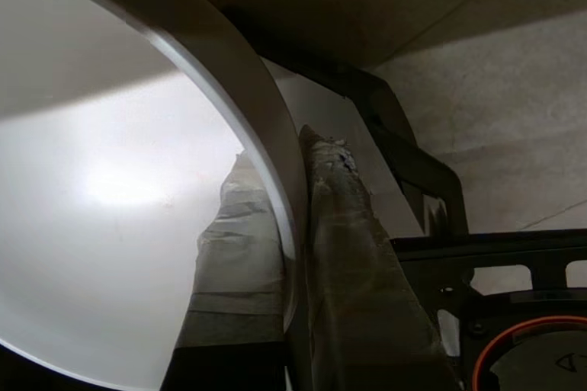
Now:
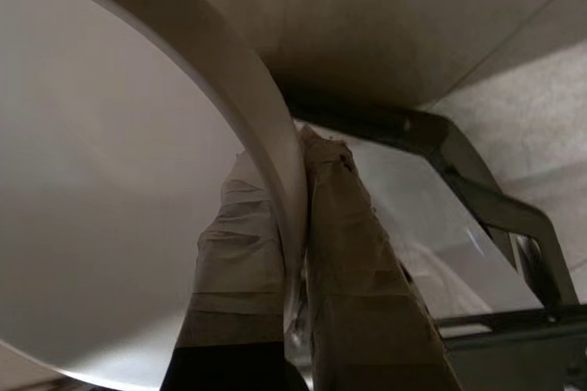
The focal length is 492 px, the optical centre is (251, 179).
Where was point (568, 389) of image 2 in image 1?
[440, 311]
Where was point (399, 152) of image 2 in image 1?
[329, 91]
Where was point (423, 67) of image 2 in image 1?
[369, 27]
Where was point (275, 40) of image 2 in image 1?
out of view
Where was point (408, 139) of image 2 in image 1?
[339, 80]
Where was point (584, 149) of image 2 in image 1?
[504, 132]
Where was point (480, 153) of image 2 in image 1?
[410, 123]
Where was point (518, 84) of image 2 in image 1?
[455, 59]
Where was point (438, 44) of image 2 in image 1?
[387, 6]
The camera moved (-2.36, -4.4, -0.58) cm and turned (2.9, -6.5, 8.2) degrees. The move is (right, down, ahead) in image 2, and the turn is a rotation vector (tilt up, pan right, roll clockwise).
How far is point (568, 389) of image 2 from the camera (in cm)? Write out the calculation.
Same point in image 1: (440, 311)
Lens distortion: small
Without the rotation = (440, 311) rotated by (-2.9, 6.5, -8.2) degrees = (531, 311)
Parallax in y = 311 - 389 = -78 px
Pixels from centre = 311 - 179 = 132 px
Depth = (focal length · move down - pixels from centre · move ahead) / parallax = (492 · (-4.4) - 132 · (-0.58)) / (-78) = (-2164.8 - (-76.56)) / (-78) = -2088.24 / (-78) = 26.8 cm
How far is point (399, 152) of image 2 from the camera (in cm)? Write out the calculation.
Same point in image 1: (329, 91)
Lens distortion: small
Without the rotation = (329, 91) rotated by (-2.9, 6.5, -8.2) degrees = (374, 100)
Parallax in y = 100 - 152 = -52 px
Pixels from centre = 100 - 179 = -79 px
Depth = (focal length · move down - pixels from centre · move ahead) / parallax = (492 · (-4.4) - (-79) · (-0.58)) / (-52) = (-2164.8 - 45.82) / (-52) = -2210.62 / (-52) = 42.5 cm
